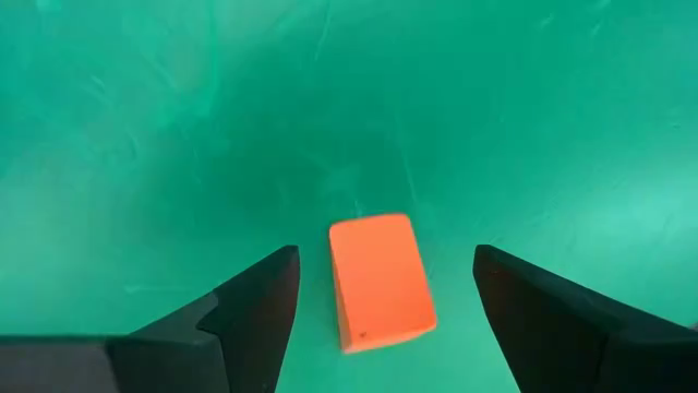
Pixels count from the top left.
Q: Tell me the gap between the fingertips and the single orange-red block at (382, 283). Give it in cm. Leave out the unit.
A: 2.1
